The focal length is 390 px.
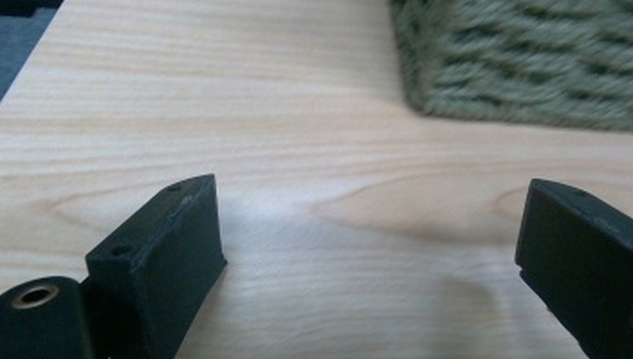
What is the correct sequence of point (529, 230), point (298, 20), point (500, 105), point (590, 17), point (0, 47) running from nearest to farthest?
point (529, 230), point (590, 17), point (500, 105), point (298, 20), point (0, 47)

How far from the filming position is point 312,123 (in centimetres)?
13.3

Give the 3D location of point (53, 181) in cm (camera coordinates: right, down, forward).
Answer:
(-7.4, 0.1, 11.3)

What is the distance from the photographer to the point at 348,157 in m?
0.125

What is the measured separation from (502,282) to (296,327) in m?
0.057

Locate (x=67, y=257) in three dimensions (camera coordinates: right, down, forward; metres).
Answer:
(-0.062, 0.020, 0.100)

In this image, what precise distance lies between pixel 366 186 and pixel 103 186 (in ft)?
0.249

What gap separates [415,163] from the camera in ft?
0.414

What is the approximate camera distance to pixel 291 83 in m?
0.143

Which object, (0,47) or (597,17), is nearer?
(597,17)

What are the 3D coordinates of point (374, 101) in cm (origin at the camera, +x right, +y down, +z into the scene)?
(2.1, -2.8, 14.1)

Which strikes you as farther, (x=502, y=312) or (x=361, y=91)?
(x=361, y=91)

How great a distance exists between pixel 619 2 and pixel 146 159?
0.142 metres

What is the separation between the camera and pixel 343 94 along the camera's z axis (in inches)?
5.62

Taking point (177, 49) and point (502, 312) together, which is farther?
point (177, 49)

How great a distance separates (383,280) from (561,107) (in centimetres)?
9.0

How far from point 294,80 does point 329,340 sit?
0.092 meters

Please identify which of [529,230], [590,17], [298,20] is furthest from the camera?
[298,20]

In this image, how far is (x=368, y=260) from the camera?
4.14 inches

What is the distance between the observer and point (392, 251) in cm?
10.7

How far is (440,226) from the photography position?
0.113 m

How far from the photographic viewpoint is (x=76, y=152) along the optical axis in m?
0.119

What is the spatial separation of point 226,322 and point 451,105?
0.320 ft
